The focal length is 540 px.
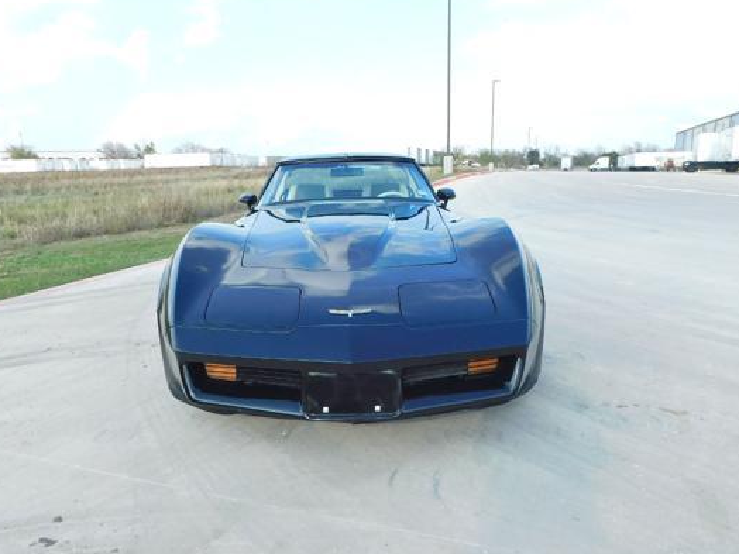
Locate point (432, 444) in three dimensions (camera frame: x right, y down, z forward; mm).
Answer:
(255, 685, 2176)

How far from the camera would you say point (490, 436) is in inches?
88.3

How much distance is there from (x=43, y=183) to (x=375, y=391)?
42.5 meters

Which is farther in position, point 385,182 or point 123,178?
point 123,178

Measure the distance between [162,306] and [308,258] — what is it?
621 mm

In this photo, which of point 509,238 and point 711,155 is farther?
point 711,155

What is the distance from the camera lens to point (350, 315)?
1914 millimetres

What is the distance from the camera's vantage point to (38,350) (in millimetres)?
3328

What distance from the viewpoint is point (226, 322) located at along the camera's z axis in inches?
76.1

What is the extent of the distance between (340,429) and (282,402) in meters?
0.47

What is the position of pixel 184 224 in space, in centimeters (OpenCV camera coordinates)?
(-434, -122, 1240)

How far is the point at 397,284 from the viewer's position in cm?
206

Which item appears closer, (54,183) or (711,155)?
(54,183)

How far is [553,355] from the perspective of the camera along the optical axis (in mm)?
3073

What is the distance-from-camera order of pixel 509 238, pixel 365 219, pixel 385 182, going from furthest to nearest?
pixel 385 182
pixel 365 219
pixel 509 238

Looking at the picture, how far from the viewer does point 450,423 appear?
2.34 m

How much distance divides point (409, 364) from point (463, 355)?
198 mm

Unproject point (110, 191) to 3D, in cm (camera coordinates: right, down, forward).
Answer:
(-1141, -379, 2323)

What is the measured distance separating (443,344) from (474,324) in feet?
0.47

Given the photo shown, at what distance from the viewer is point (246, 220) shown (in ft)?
10.2

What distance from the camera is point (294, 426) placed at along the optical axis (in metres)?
2.33

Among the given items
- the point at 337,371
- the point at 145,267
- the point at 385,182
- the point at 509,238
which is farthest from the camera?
the point at 145,267

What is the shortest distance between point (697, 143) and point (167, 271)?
2266 inches
